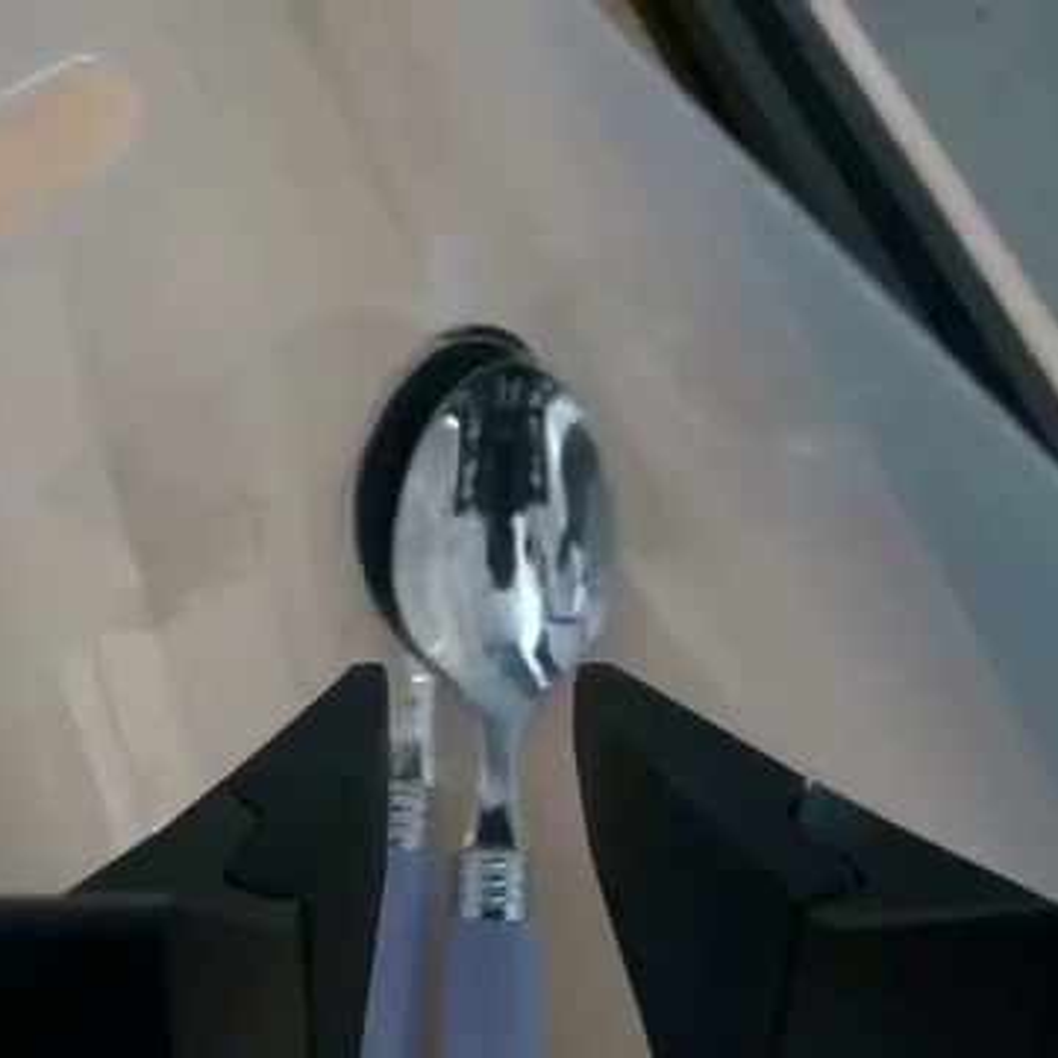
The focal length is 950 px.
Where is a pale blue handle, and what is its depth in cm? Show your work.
Position in the image: (492, 959)
Edge pixels: (442, 988), (539, 988)
Size in the image = 539 − 442 = 97 px
Actual size ≈ 1.4 cm
Distance = focal length × actual size / size in the image = 950 × 1.4 / 97 = 13.7 cm
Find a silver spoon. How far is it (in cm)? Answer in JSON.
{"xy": [506, 504], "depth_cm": 14.3}
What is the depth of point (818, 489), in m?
0.166
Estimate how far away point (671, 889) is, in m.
0.079
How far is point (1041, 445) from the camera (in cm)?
16.2
